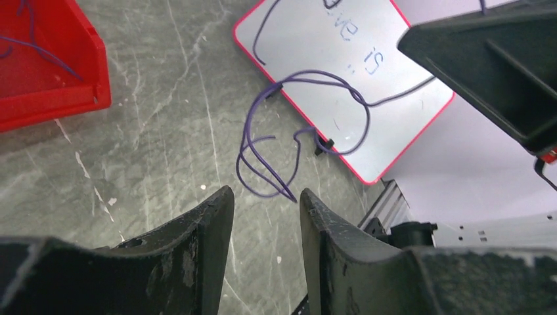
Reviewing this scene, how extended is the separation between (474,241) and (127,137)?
20.40 inches

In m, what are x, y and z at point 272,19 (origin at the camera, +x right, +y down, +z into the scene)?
(-0.010, -0.258, 0.520)

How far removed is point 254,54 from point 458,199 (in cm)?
61.6

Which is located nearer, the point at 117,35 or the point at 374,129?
the point at 117,35

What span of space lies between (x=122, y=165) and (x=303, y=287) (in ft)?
1.032

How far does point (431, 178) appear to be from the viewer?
739 mm

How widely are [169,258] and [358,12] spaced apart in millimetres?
609

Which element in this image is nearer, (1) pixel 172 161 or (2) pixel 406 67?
(1) pixel 172 161

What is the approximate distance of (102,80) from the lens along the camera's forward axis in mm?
289

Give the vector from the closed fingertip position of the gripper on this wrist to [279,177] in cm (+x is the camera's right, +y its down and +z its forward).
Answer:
(0.9, 1.4, 34.1)

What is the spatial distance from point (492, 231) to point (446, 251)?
0.508m

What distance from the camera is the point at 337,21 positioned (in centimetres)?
54.8

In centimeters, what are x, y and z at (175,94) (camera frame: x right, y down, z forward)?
(-14.7, -9.2, 40.5)

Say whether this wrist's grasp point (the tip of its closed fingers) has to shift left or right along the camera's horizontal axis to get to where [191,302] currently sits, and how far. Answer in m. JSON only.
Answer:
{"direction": "left", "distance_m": 0.019}

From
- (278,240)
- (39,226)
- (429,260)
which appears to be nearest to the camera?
(429,260)

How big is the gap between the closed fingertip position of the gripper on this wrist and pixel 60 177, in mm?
248

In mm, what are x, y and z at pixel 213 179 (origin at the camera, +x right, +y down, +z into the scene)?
(-91, 28, 399)

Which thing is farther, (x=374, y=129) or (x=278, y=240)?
(x=374, y=129)

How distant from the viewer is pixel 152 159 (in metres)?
0.350

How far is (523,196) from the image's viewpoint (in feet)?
2.084

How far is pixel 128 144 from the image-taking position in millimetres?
336

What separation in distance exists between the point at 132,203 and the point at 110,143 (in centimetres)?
7.4

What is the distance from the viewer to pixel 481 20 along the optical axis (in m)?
0.126

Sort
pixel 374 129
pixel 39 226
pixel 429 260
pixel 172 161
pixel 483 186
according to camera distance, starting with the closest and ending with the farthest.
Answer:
pixel 429 260 → pixel 39 226 → pixel 172 161 → pixel 374 129 → pixel 483 186

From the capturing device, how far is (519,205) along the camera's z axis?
647 millimetres

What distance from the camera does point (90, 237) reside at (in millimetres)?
280

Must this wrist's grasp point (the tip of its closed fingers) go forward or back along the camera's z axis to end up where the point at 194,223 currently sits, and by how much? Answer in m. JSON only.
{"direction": "back", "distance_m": 0.055}
